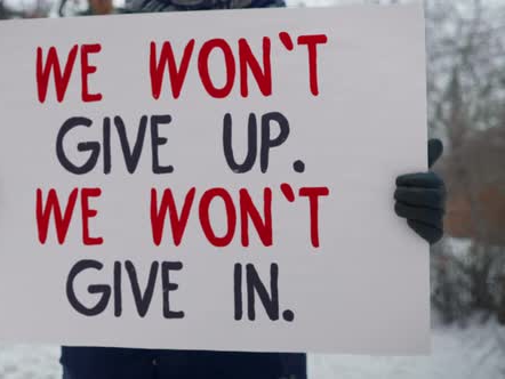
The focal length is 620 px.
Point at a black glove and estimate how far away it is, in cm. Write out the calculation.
Position in the image: (423, 198)
Endpoints: (422, 236), (429, 140)
Span in pixels = √((429 − 422)² + (236 − 140)²) = 96 px
Real span ≈ 12.3 cm
Depth = focal length × real span ÷ span in pixels = 620 × 12.3 ÷ 96 = 79.4 cm
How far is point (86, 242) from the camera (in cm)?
86.0
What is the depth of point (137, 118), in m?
0.858
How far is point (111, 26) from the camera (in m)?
0.873
